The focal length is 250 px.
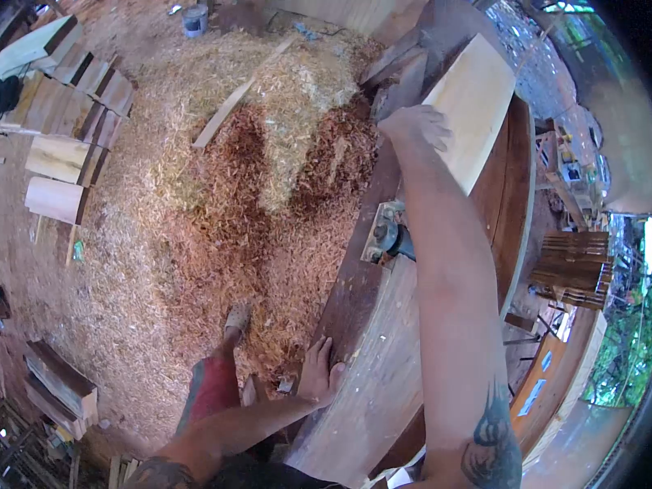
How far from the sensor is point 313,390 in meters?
0.473

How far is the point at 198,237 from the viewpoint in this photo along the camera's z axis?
0.857 metres

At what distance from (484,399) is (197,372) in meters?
0.810

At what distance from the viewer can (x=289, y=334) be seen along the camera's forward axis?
3.334 ft

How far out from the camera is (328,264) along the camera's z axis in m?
0.864

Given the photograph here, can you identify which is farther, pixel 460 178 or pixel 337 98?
pixel 337 98

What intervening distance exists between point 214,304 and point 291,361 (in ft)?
1.486

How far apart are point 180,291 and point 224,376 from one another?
0.517 m

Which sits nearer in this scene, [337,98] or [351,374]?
[351,374]

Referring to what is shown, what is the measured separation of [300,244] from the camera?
0.952 m

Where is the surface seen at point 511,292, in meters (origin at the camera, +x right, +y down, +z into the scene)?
(0.460, 0.107, 0.485)

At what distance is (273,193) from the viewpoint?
0.842m

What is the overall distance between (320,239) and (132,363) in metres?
1.278

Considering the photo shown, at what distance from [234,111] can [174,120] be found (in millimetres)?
228

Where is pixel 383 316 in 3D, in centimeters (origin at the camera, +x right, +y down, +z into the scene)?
(12.6, 15.4, 51.8)

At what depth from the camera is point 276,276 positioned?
1036 millimetres

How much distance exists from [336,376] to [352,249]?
0.307 meters

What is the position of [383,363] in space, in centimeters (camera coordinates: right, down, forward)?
(13.8, 27.2, 52.4)

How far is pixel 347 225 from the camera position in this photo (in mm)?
926

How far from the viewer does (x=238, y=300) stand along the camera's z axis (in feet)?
3.466
